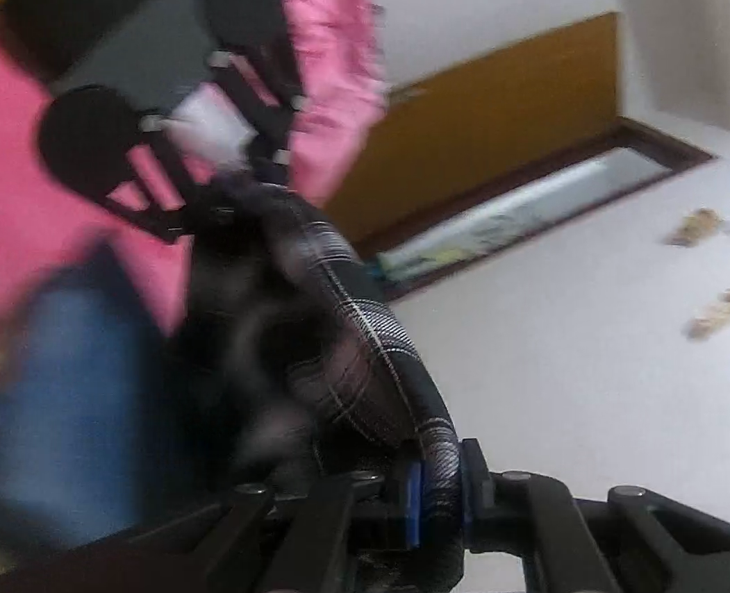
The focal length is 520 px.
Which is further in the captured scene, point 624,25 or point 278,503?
point 624,25

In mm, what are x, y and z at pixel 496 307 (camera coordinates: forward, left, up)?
(1799, -466, -35)

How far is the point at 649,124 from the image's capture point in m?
2.424

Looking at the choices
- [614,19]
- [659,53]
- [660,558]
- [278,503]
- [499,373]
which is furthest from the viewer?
[659,53]

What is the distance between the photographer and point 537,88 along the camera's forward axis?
229.9 cm

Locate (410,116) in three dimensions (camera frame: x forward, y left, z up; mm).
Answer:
(2257, -187, 821)

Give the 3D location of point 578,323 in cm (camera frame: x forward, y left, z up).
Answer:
(153.0, -66.6, -8.1)

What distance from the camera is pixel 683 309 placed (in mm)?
1336

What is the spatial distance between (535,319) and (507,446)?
51.1 cm

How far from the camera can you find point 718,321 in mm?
1225

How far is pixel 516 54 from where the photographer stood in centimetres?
213.1

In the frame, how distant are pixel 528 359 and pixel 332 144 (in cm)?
93.0

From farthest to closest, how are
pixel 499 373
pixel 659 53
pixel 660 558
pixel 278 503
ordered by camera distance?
1. pixel 659 53
2. pixel 499 373
3. pixel 278 503
4. pixel 660 558

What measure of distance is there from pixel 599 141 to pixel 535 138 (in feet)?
1.407

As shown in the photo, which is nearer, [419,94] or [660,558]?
[660,558]

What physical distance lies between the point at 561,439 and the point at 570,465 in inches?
3.38

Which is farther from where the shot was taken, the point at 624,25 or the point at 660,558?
the point at 624,25

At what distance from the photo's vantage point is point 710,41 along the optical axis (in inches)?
85.30

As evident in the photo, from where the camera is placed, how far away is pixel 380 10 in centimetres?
229.1

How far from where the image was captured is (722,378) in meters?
1.091

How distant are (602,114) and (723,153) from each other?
774mm

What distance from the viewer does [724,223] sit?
60.02 inches

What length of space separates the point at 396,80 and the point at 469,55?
0.393m
